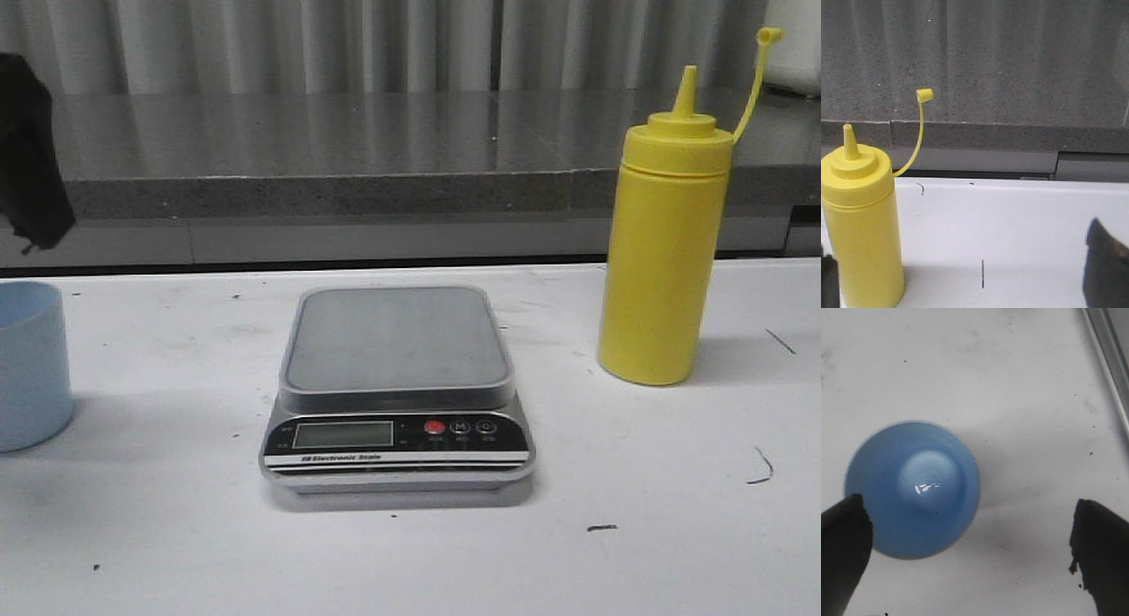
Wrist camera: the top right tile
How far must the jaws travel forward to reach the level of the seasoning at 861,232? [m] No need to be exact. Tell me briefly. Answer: 0.20m or so.
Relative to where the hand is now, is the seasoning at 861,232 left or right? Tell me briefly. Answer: Left, that's it.
